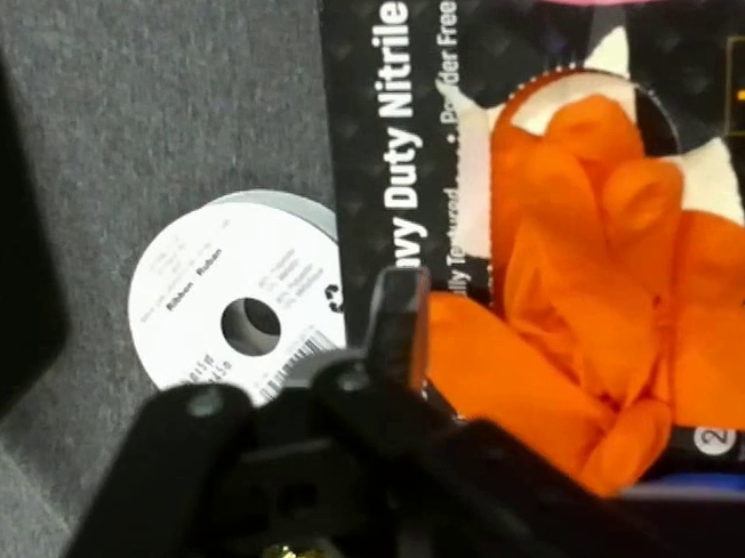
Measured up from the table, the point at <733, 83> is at sixty millimetres.
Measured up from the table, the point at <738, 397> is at seventy-one millimetres.
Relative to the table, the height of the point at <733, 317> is seventy millimetres.
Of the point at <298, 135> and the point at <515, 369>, the point at <515, 369> is higher.
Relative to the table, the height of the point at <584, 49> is sixty millimetres.
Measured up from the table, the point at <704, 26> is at sixty millimetres.
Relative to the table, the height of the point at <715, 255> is sixty-nine millimetres.
